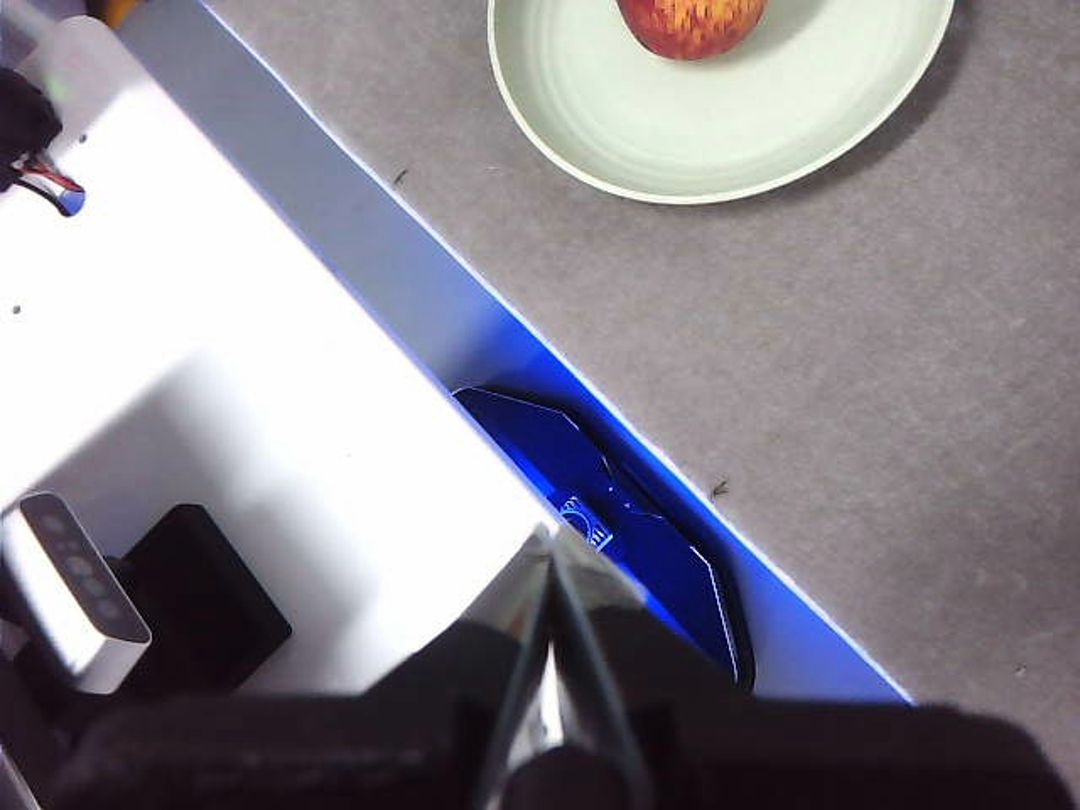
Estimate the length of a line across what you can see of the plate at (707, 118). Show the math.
True span: about 16.8 cm
Edges: (505, 102), (901, 102)
Span in pixels = 901 - 505 = 396 px
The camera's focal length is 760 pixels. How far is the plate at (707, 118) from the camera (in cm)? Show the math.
Depth = focal length * true span / span in pixels = 760 * 16.8 / 396 = 32.2 cm
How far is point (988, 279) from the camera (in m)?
0.307
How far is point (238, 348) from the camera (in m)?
0.388
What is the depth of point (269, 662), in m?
0.362
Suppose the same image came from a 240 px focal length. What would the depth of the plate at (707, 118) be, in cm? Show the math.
Depth = focal length * true span / span in pixels = 240 * 16.8 / 396 = 10.2 cm
